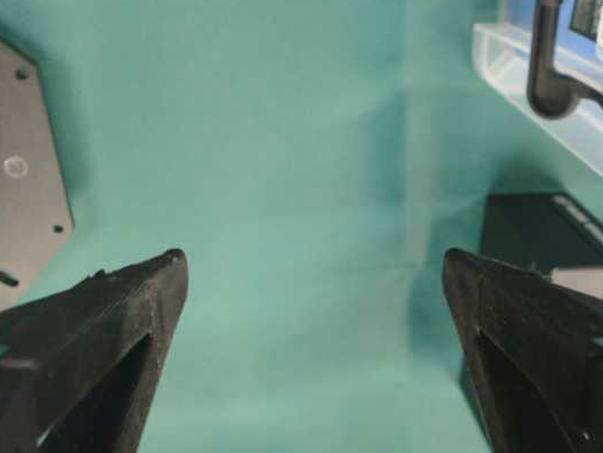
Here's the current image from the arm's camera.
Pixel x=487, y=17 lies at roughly 0.379 m from the camera.
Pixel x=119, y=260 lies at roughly 0.406 m from the camera.
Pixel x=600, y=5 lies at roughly 0.280 m from the camera.
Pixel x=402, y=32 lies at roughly 0.375 m from the camera.
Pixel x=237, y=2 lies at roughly 0.356 m from the camera.
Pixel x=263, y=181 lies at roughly 0.399 m from the camera.
